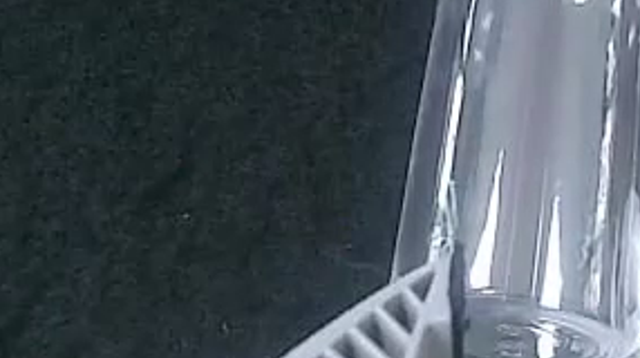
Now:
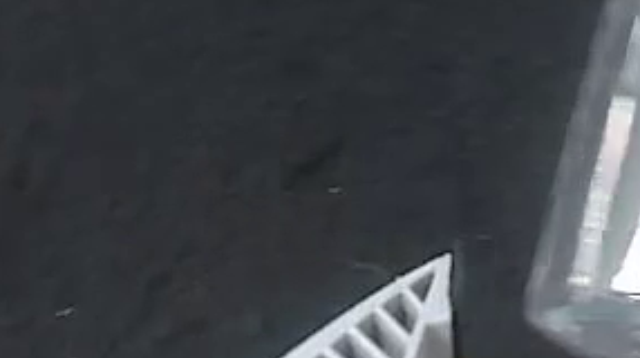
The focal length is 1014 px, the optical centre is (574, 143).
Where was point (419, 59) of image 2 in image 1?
[261, 75]
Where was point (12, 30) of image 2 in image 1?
out of view
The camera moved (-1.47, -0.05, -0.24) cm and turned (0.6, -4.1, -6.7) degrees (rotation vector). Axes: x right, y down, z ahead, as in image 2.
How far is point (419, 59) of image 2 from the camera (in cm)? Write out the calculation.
Match in image 1: (261, 75)
Lens distortion: small
With the camera's turn undone = (261, 75) rotated by (-0.6, 4.1, 6.7) degrees = (348, 56)
Disparity in x = 348 - 419 = -71 px
Pixels from centre = 348 - 574 = -226 px
Depth = (focal length * move right - pixels from centre * move ahead) / disparity = (1014 * (-1.47) - (-226) * (-0.24)) / (-71) = (-1490.58 - 54.24) / (-71) = -1544.82 / (-71) = 21.8 cm
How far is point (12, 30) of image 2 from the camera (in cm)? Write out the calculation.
Match in image 1: out of view, so can't triangulate
Depth by eye ~ 22.0 cm
